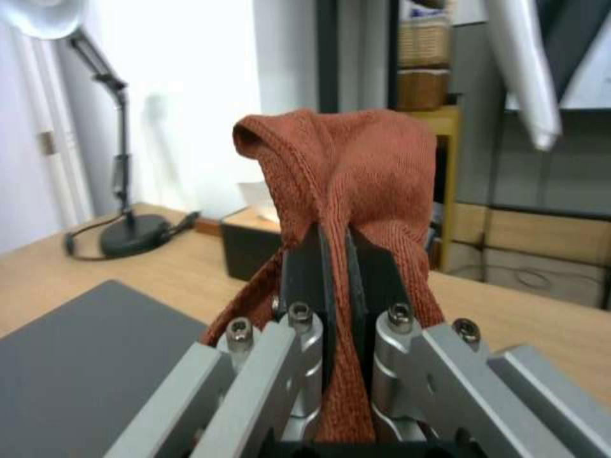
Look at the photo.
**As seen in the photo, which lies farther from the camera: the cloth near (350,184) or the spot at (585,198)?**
The spot at (585,198) is deeper.

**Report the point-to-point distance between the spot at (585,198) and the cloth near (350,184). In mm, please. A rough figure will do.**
They're about 2614 mm apart.

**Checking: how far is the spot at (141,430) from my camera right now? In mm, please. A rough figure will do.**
I'd estimate 62 mm.

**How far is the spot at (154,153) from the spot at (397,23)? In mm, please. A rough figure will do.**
The distance is about 795 mm.

